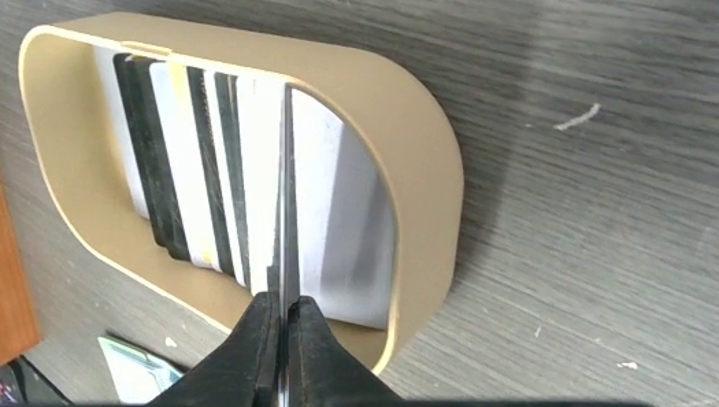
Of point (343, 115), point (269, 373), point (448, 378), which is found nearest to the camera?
point (269, 373)

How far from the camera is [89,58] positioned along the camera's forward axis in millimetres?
253

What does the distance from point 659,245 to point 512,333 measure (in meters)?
0.055

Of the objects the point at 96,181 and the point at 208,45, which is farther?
the point at 96,181

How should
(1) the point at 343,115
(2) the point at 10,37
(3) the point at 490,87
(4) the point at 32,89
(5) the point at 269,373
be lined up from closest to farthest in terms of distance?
(5) the point at 269,373 → (1) the point at 343,115 → (3) the point at 490,87 → (4) the point at 32,89 → (2) the point at 10,37

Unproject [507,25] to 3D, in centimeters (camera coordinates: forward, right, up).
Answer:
(15.8, 3.7, 4.5)

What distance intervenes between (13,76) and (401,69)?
10.76 inches

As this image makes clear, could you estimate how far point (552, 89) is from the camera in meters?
0.157

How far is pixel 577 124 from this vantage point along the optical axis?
157 mm

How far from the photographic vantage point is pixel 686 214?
15.0cm

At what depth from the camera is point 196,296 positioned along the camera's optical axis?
22.7 cm

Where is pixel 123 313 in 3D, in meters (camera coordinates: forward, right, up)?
(0.368, -0.153, -0.071)

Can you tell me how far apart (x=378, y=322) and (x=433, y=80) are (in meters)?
0.081

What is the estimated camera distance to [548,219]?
171 millimetres

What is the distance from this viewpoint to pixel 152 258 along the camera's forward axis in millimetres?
249

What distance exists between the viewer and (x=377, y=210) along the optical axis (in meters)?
0.181

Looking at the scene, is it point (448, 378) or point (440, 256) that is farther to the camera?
point (448, 378)

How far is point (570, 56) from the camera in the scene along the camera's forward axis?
0.152 m

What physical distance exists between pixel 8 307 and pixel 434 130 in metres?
0.438

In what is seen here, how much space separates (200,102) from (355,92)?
0.075 meters

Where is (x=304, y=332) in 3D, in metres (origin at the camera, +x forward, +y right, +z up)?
(0.111, -0.011, -0.025)

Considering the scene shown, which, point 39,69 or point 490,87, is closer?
point 490,87

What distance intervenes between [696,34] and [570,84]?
0.091 ft
